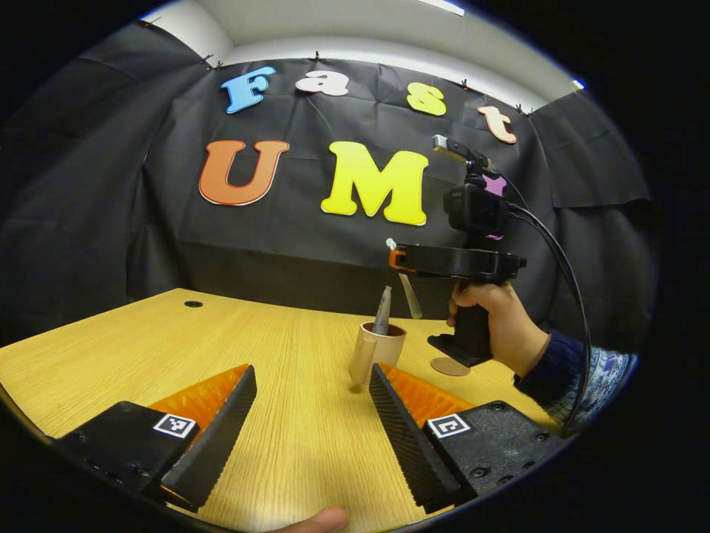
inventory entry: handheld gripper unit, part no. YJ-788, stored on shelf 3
Give me the depth of the wooden desktop near (143, 348). No need to be exact. Answer: 23 centimetres
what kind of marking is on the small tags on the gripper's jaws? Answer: black and white square marker patterns
how far apart the point at (157, 122) and the brown coaster near (447, 366)
No need to be exact. Answer: 127 centimetres
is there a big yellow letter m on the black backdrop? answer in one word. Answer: yes
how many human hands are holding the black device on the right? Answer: just one hand is holding it.
Is the brown coaster near (447, 366) farther from the camera than the tan cup near (380, 349), or is it the other way around? Answer: the brown coaster
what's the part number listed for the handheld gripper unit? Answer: the part number listed is YJ-788.
